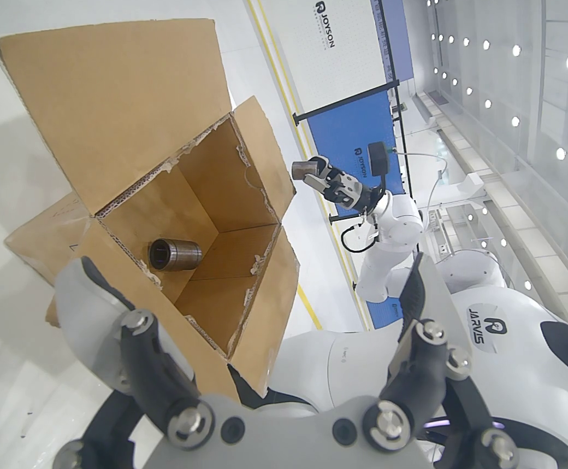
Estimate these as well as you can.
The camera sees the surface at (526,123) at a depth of 482.9 cm.
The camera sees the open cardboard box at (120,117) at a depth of 21.7 cm.
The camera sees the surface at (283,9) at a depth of 250.6 cm.
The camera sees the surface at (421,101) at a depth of 680.3 cm.
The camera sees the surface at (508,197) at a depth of 546.4 cm.
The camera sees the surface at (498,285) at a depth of 50.9 cm.
